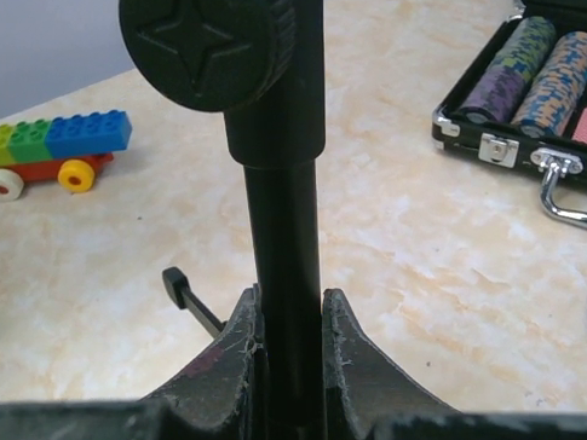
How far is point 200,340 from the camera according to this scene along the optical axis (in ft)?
1.113

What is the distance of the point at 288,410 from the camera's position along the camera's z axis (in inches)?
3.89

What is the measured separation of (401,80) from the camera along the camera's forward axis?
0.531 meters

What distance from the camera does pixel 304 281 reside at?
109mm

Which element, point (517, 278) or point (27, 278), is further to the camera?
point (27, 278)

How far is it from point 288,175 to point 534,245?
0.315 meters

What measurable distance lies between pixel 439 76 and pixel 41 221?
396 mm

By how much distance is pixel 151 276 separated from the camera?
38.3cm

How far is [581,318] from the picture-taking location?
31.5 centimetres

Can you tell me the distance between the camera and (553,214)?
0.370m

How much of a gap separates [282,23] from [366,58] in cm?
52.3

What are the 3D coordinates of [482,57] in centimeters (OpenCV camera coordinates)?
(17.4, -14.9, 47.4)

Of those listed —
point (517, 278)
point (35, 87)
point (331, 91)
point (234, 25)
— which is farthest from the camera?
point (35, 87)

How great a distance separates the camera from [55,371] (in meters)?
0.335

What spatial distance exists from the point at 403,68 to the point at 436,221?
22.7 centimetres

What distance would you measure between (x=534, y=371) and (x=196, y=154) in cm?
32.9

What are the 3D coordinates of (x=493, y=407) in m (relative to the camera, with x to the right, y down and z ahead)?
(0.111, 0.105, 0.283)

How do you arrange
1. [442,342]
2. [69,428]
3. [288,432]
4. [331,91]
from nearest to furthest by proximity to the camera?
[69,428] < [288,432] < [442,342] < [331,91]

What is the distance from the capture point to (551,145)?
375 mm

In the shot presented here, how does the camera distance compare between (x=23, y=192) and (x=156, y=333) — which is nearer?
(x=156, y=333)

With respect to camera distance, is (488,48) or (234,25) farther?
(488,48)

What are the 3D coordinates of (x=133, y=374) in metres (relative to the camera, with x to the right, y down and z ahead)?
(-0.099, 0.096, 0.327)

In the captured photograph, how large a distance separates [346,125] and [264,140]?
40.6 centimetres
